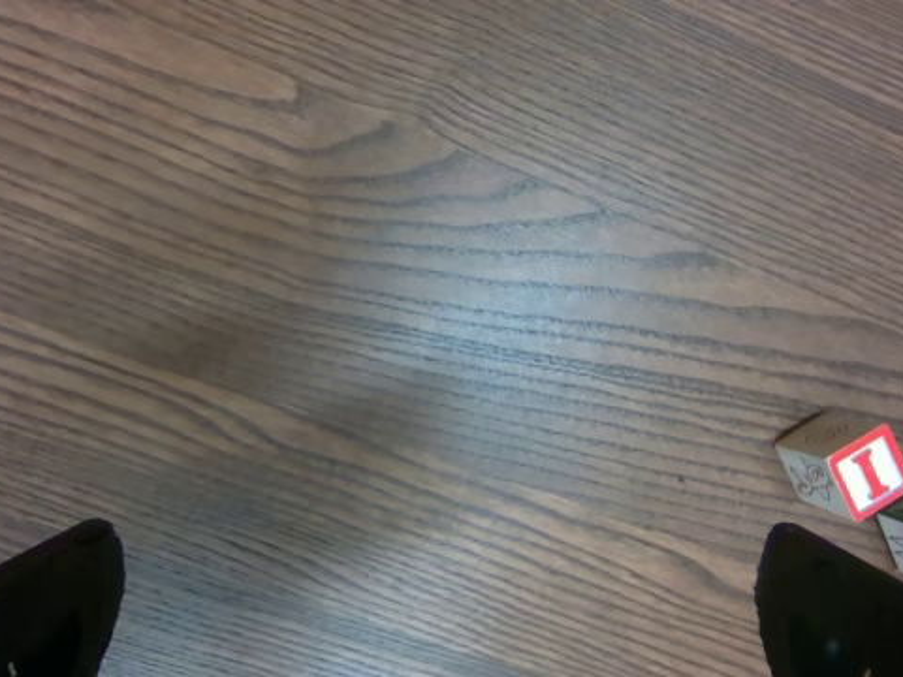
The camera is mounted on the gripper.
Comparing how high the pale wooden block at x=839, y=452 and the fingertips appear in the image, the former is higher.
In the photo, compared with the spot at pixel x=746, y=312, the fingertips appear lower.
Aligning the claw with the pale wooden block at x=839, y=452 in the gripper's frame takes 160 millimetres to the right and 70 millimetres down.
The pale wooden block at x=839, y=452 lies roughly 213 millimetres from the fingertips.
